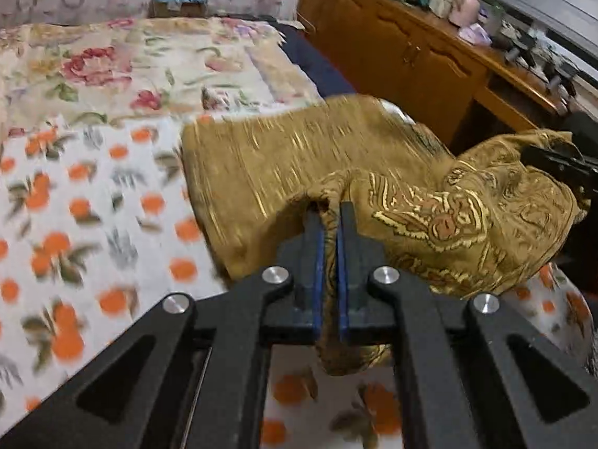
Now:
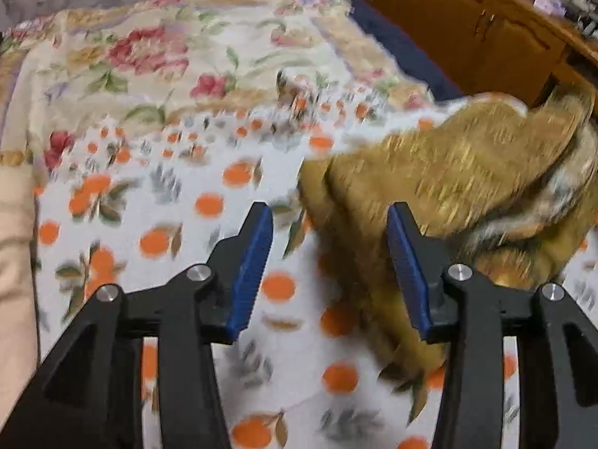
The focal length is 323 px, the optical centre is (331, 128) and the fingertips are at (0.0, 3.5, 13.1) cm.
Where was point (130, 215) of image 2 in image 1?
[66, 157]
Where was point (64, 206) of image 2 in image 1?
[21, 149]
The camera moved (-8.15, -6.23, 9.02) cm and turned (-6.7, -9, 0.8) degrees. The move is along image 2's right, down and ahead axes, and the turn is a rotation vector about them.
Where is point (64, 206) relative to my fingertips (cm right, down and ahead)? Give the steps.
Same point in image 1: (21, 149)
Lens distortion: too large to triangulate
Estimated depth ≈ 18.0 cm
Right of the camera ≈ -20.7 cm
Down from the camera ≈ 6.1 cm
From the fingertips = (right, down, depth) − fingertips = (-20.7, 6.1, 18.0) − (0.0, 3.5, 13.1) = (-20.7, 2.6, 4.9) cm
Between the fingers? no
